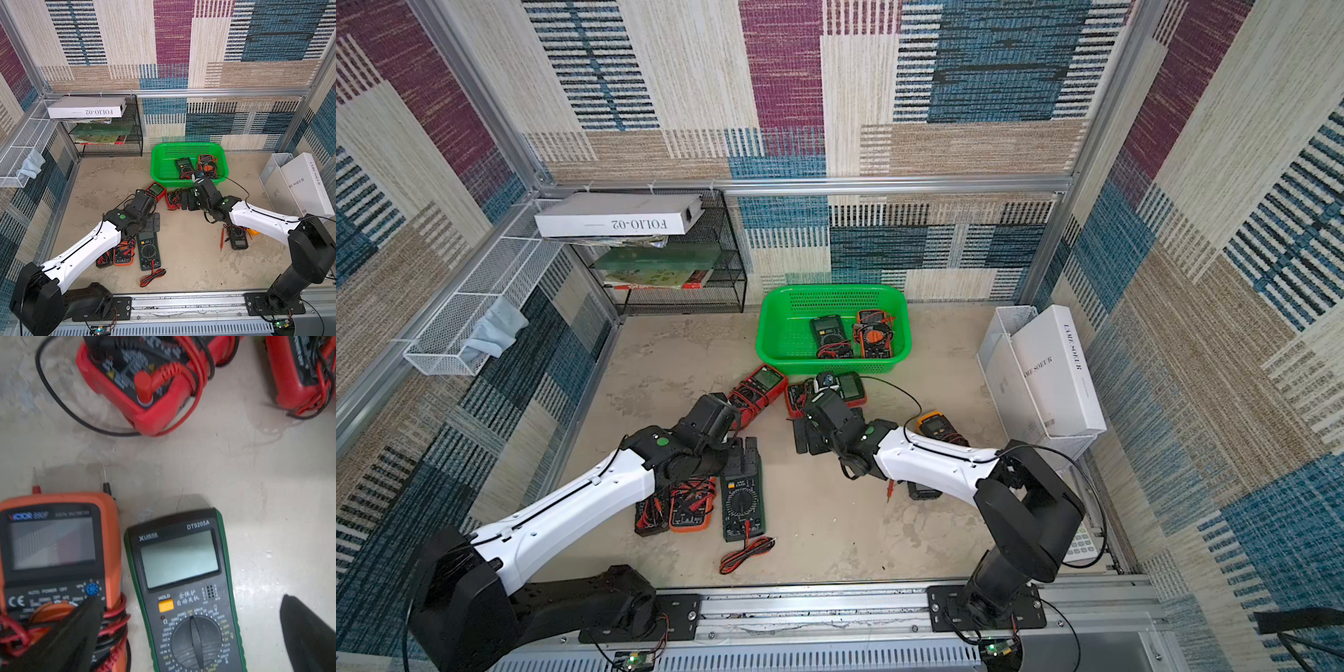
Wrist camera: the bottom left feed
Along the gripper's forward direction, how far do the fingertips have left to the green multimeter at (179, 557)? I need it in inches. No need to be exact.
2 in

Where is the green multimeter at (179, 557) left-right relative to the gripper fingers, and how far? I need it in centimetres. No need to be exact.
1 cm left

